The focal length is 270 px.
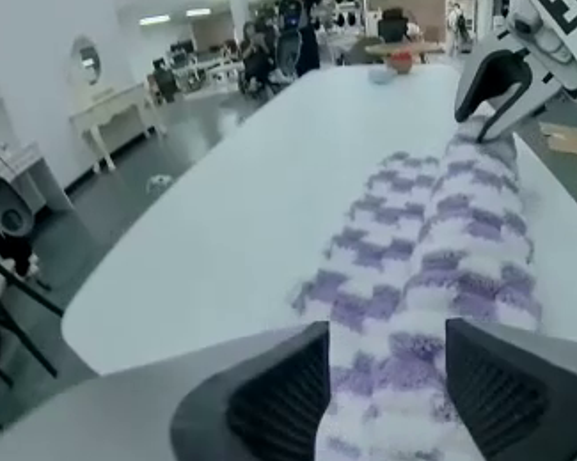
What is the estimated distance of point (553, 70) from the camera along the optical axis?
0.478ft

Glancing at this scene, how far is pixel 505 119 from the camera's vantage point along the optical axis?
7.92 inches

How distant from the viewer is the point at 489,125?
21.6 centimetres

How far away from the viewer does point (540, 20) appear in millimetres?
132

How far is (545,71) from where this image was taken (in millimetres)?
154

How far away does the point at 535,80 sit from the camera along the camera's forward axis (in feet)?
0.54

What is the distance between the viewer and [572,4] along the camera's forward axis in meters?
0.09
